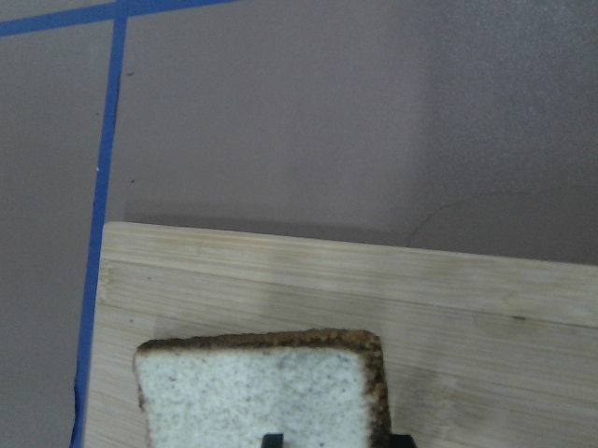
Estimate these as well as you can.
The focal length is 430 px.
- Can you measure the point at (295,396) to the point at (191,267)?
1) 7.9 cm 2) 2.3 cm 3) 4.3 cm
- 1
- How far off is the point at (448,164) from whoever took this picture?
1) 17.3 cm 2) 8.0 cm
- 1
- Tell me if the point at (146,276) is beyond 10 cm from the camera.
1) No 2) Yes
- 2
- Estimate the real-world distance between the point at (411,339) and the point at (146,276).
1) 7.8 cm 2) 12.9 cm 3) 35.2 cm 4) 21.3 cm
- 2
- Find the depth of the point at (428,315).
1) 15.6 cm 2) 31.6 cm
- 1
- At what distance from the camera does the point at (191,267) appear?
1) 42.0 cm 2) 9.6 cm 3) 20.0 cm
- 3
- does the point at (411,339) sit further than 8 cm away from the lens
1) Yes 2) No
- 1
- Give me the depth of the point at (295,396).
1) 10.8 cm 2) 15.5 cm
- 2
